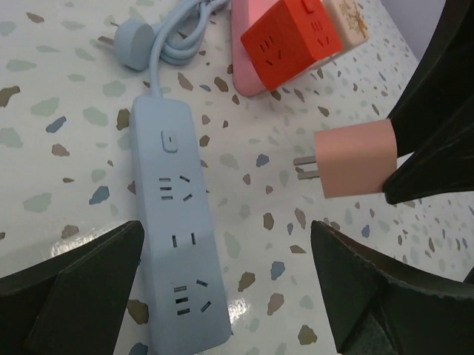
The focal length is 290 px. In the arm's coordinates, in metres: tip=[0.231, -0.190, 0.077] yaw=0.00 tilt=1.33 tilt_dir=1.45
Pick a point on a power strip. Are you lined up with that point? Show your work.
Power strip: at (189, 323)
Where the gripper would land if lowered straight down: (194, 246)
Error right in the image: about 0.001 m
Error up in the image: about -0.045 m
Image right, in the arm's axes = (cos(yaw), sin(yaw)) = (cos(0.00), sin(0.00)) = (1.000, 0.000)
Image up, in the arm's axes = (-sin(yaw), cos(yaw)) = (0.000, 1.000)
Move = error right * image right + error up * image up = 0.001 * (1.000, 0.000) + (-0.045) * (0.000, 1.000) = (0.001, -0.045) m
Goal = tip + move = (0.231, -0.190) + (0.001, -0.045) = (0.232, -0.235) m
Length of the move = sqrt(0.001^2 + (-0.045)^2) = 0.045 m
Lined up (within 0.02 m)? 0.045 >= 0.02, so no
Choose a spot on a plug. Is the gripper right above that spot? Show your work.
Plug: at (134, 38)
Where the gripper would land if lowered straight down: (194, 246)
Error right in the image: about -0.063 m
Error up in the image: about 0.148 m
Image right, in the arm's axes = (cos(yaw), sin(yaw)) = (cos(0.00), sin(0.00)) = (1.000, 0.000)
Image up, in the arm's axes = (-sin(yaw), cos(yaw)) = (0.000, 1.000)
Move = error right * image right + error up * image up = -0.063 * (1.000, 0.000) + 0.148 * (0.000, 1.000) = (-0.063, 0.148) m
Goal = tip + move = (0.231, -0.190) + (-0.063, 0.148) = (0.168, -0.042) m
Length of the move = sqrt((-0.063)^2 + 0.148^2) = 0.161 m
Lined up (within 0.02 m)? 0.161 >= 0.02, so no
